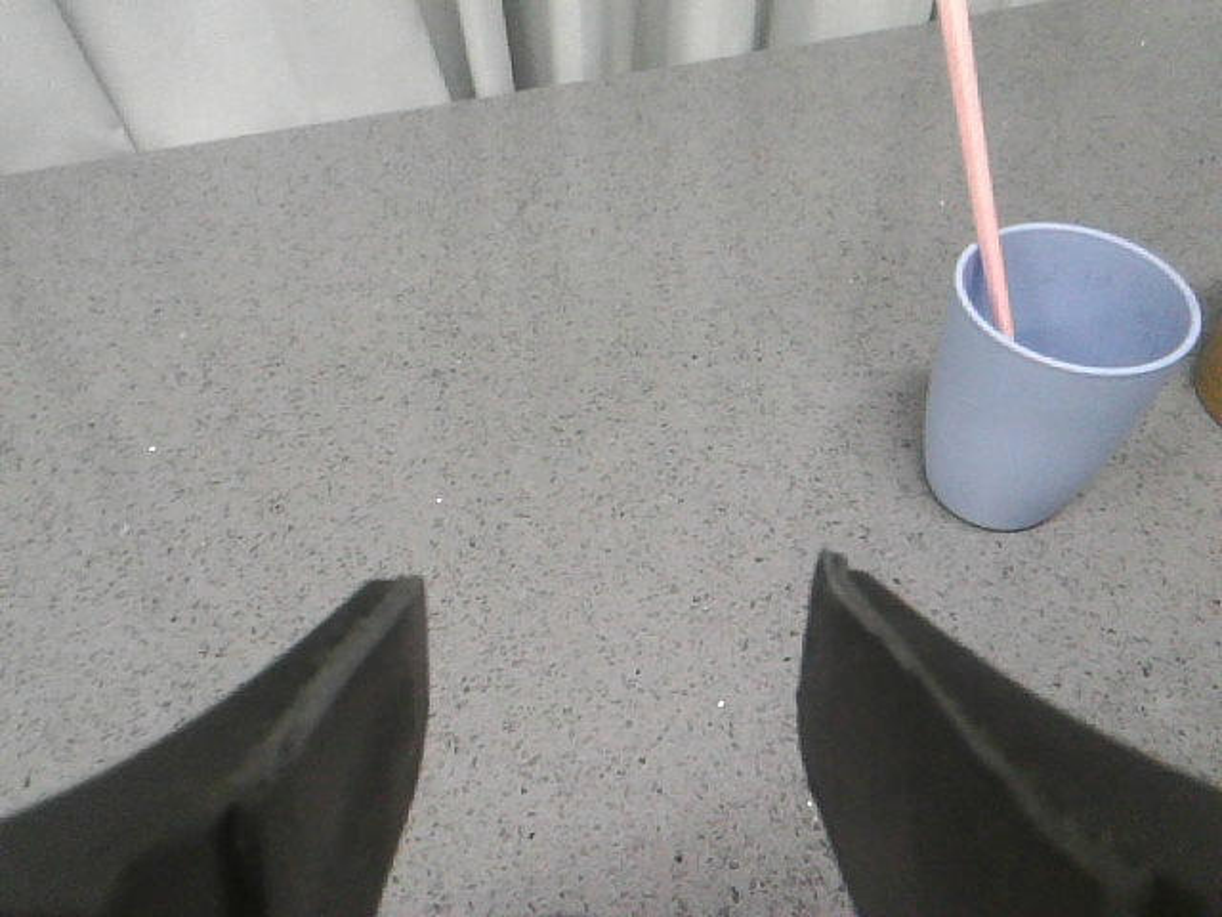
Planning a pinch grasp: is the blue cup narrower than the 100mm finger gap? (yes/no) Yes.
Please report the distance between the lens and the blue cup. About 318mm.
What's your best estimate of how long the blue cup is? About 117mm.
